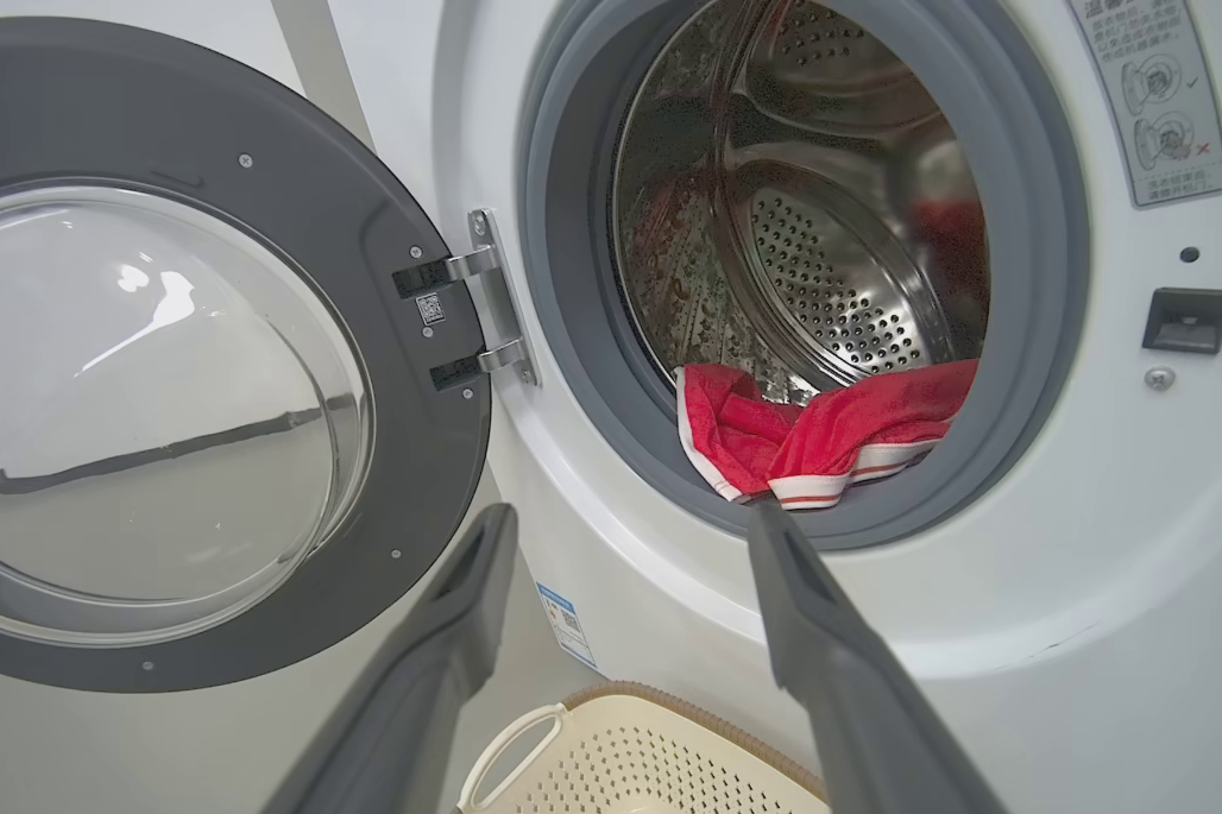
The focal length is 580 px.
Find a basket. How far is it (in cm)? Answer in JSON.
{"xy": [648, 780], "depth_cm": 50.6}
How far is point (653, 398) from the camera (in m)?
0.47
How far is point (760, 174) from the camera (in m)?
0.60
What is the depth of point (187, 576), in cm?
40.5
